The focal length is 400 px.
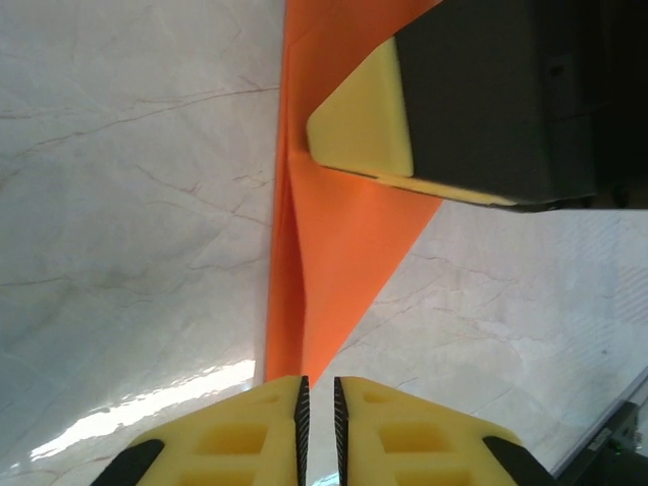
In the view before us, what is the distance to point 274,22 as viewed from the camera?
5.00 inches

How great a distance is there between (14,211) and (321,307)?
3.80 inches

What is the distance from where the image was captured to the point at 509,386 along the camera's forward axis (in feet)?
0.83

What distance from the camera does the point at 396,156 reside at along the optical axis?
10.1 centimetres

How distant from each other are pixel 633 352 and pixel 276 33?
497 mm

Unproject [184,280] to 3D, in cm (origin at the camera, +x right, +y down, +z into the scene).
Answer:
(-4.0, 1.1, 11.6)

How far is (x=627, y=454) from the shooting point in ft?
1.14

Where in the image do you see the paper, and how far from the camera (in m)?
(334, 254), 0.150 m

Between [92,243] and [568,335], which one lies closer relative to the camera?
[92,243]

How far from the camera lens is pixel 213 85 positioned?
11.6 centimetres

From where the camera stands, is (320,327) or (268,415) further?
(320,327)

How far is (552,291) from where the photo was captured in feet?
0.93

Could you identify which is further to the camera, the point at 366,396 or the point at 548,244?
the point at 548,244

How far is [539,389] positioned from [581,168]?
0.24 m

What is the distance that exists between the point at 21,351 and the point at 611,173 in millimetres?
148

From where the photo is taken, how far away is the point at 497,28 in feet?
0.30

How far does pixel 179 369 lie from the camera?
117 mm

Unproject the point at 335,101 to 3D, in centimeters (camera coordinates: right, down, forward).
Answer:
(0.3, -4.0, 11.4)
